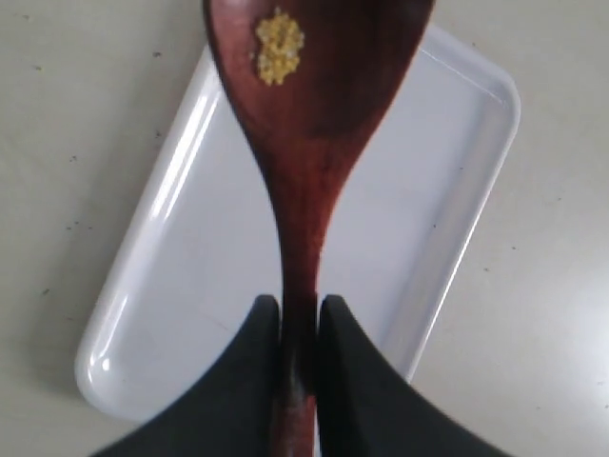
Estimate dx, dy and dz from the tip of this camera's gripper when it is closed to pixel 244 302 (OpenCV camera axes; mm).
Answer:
(-33, 22, 149)

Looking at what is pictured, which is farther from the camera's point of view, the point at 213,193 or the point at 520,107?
the point at 520,107

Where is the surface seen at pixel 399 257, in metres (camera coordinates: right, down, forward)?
(0.062, 0.032, 0.304)

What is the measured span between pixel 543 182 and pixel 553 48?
0.302 ft

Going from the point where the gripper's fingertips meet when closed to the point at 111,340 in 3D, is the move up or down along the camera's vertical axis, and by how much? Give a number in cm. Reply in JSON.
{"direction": "down", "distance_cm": 3.7}

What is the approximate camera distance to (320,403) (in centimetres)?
10.4

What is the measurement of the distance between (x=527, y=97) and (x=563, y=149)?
51mm

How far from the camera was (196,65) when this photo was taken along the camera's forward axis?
0.799ft

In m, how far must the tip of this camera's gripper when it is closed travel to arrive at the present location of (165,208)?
0.15

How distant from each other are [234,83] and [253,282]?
0.629 ft

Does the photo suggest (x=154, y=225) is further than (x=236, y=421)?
Yes

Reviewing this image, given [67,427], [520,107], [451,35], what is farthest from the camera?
[520,107]

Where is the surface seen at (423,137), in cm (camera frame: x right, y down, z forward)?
(7.7, -4.5, 29.7)

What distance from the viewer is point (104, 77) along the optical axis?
0.23 m

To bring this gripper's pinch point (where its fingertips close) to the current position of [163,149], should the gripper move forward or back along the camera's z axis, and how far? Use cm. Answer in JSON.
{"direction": "forward", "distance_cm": 11.9}

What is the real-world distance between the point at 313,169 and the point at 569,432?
1.327 ft

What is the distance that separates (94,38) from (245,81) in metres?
0.17

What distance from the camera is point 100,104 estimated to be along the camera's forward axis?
0.23 metres

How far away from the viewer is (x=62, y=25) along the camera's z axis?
0.22 metres

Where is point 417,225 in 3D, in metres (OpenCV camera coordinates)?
(0.074, 0.011, 0.305)

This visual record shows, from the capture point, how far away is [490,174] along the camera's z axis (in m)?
0.31

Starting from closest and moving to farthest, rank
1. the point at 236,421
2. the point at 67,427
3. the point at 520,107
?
the point at 236,421 → the point at 67,427 → the point at 520,107

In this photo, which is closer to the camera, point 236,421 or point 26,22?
point 236,421

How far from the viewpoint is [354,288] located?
295 millimetres

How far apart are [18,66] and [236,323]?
0.554 feet

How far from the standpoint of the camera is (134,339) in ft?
0.82

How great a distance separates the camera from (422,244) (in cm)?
30.9
